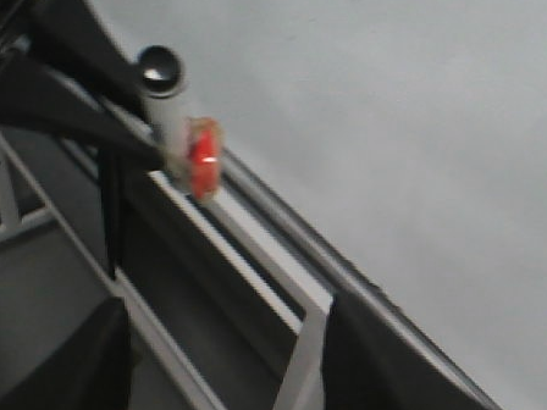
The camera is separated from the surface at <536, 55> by 9 inches.
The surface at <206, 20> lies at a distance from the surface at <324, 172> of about 5 inches.
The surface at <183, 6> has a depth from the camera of 15 inches.
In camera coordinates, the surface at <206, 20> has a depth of 15 inches.
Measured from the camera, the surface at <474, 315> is 12 inches away.
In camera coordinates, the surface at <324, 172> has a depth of 14 inches.
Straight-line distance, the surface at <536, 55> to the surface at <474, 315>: 5 inches.
